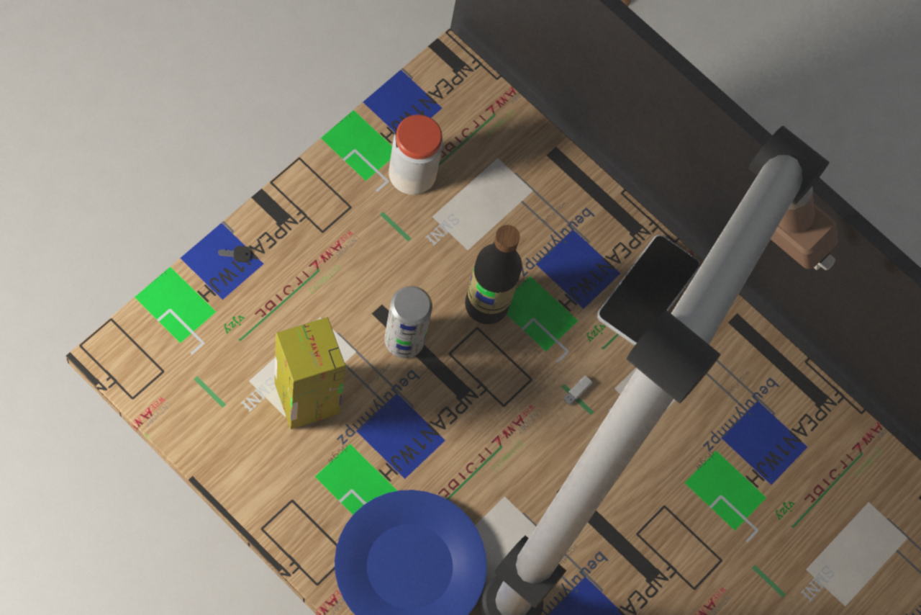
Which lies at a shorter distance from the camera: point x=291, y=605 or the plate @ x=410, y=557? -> the plate @ x=410, y=557
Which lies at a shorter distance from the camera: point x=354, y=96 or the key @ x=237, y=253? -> the key @ x=237, y=253
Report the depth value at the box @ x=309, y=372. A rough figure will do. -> ~233 cm
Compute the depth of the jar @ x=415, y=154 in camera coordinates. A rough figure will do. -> ~253 cm
